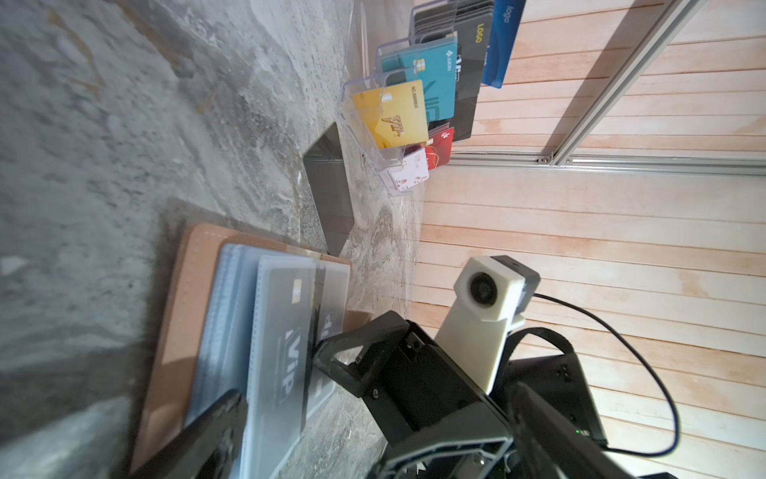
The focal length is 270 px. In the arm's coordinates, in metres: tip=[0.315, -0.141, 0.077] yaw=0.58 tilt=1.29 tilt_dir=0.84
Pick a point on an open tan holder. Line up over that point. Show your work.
Open tan holder: at (178, 315)
Spot straight below the gripper: (257, 376)
Error right in the picture ≈ -0.019 m
Error up in the picture ≈ 0.031 m
Picture right, in the arm's axes = (cos(yaw), sin(yaw)) = (cos(0.58), sin(0.58)) = (0.836, 0.548)
Picture up, in the arm's axes = (-sin(yaw), cos(yaw)) = (-0.548, 0.836)
Move = error right * picture right + error up * picture up = -0.019 * (0.836, 0.548) + 0.031 * (-0.548, 0.836) = (-0.033, 0.016) m
Target = tip + move = (0.315, -0.141) + (-0.033, 0.016) = (0.282, -0.125) m
Length of the move = sqrt((-0.033)^2 + 0.016^2) = 0.037 m
Lined up before moving (within 0.02 m)? 0.037 >= 0.02, so no
